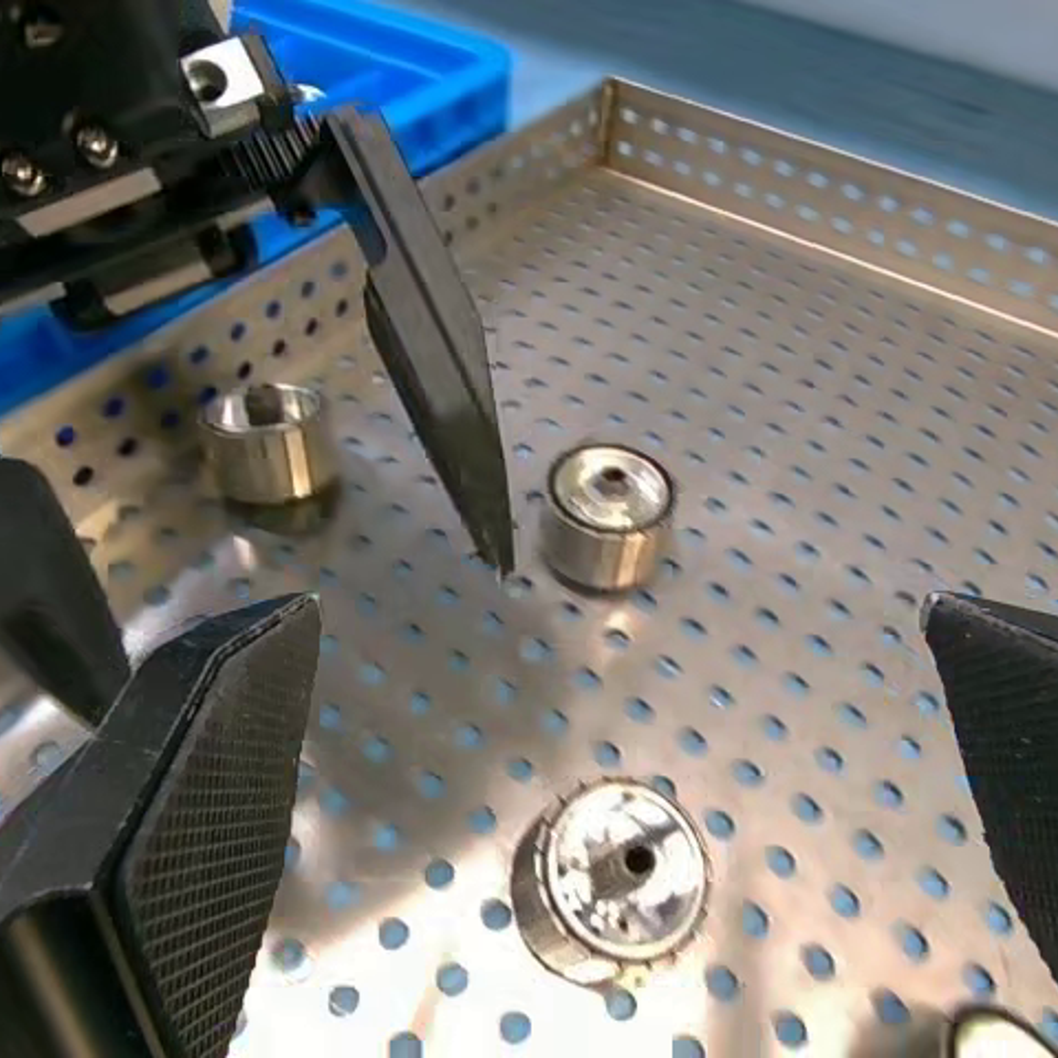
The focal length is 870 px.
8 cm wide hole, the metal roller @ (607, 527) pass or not Yes.
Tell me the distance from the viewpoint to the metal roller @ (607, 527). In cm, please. About 22.3 cm.
